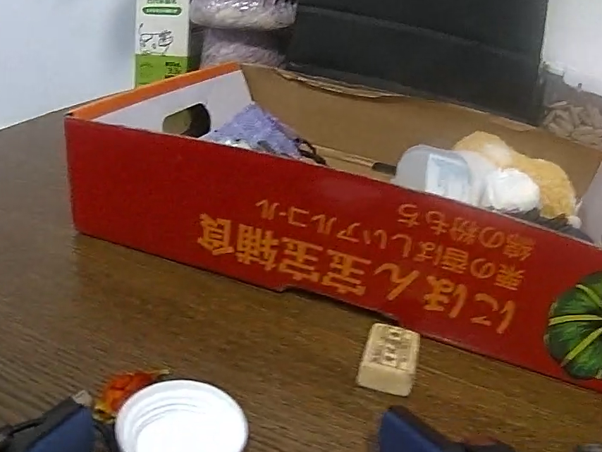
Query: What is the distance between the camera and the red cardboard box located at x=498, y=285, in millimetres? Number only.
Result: 207
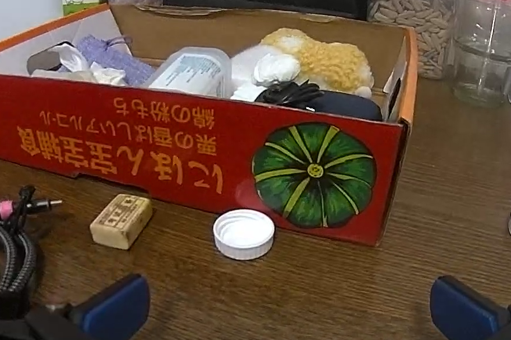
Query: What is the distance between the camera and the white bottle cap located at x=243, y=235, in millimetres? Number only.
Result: 212
